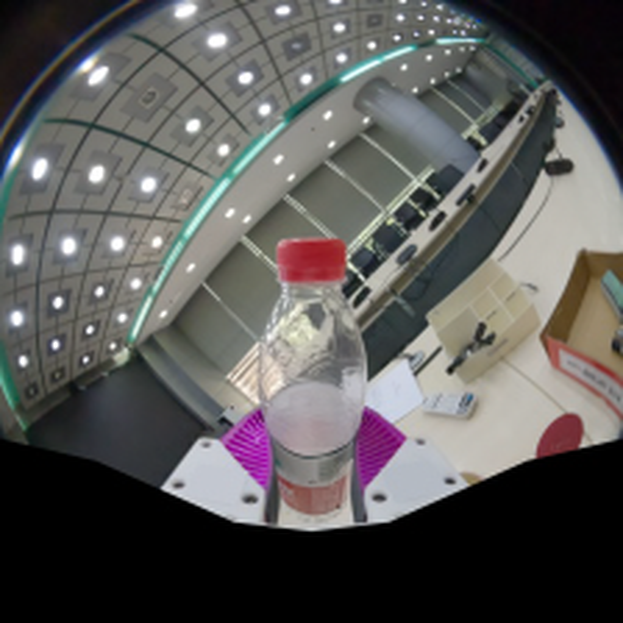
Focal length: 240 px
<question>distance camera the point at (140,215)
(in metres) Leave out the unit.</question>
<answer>2.0</answer>
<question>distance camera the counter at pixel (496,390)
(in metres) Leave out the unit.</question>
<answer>0.3</answer>
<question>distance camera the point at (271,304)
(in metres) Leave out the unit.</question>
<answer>5.3</answer>
